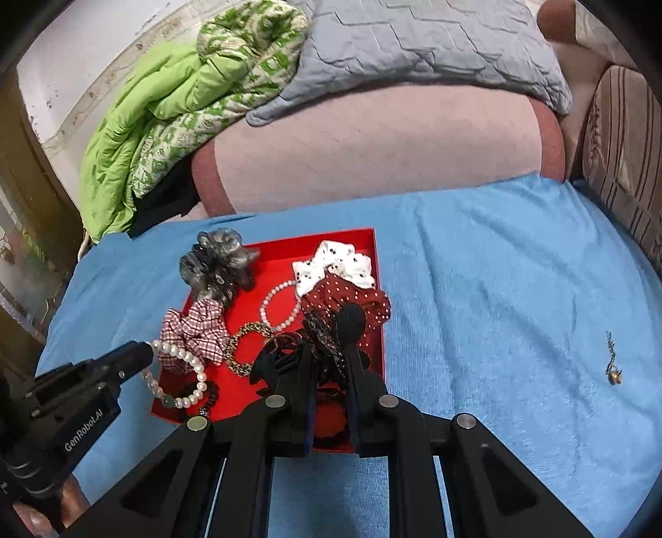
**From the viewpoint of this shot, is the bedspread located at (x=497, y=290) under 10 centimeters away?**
no

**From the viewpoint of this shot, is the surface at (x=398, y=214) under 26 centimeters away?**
no

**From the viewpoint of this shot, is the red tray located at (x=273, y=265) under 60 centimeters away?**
yes

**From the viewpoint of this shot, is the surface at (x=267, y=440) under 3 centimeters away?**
no

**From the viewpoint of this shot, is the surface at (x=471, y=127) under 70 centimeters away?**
yes

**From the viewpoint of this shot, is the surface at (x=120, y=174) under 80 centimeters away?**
yes

